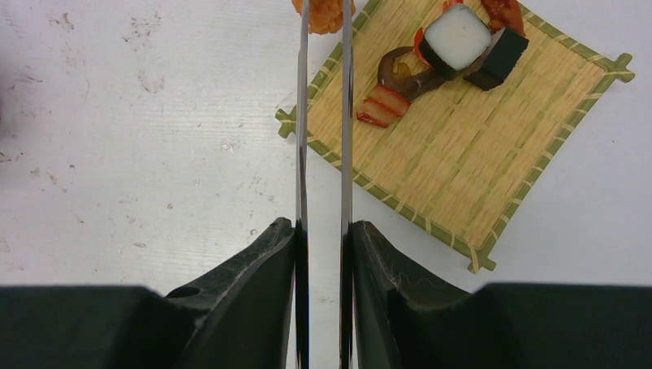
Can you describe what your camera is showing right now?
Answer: My two long metal prongs reach over a white surface toward a crispy orange-brown item, with a woven mat holding sushi-like pieces and other food-like items to the right.
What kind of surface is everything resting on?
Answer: A scuffed white tabletop
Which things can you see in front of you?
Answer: Woven mat, black-and-white sushi-like pieces, red-and-white striped piece, brown curled item, orange-brown crispy item, metal prongs
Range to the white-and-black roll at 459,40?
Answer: Maybe 26.1 centimeters.
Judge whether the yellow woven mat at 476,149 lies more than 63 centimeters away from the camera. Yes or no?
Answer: no
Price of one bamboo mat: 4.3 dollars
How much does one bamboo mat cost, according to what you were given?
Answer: 4.3 dollars
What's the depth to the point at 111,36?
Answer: I'd say 31.0 centimeters.
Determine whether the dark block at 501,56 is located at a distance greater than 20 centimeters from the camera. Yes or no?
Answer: yes
